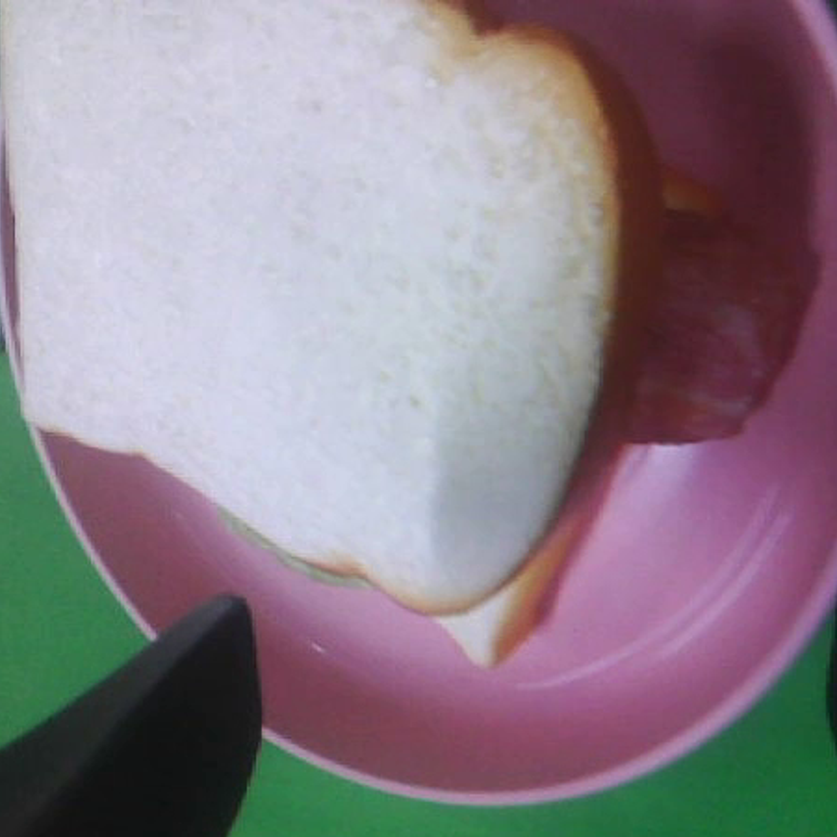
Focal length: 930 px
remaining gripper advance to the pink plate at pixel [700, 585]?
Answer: 59 mm
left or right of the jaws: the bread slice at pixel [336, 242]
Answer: Left
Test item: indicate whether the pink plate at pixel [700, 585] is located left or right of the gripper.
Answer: Right
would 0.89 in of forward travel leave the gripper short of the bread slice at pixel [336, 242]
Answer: Yes
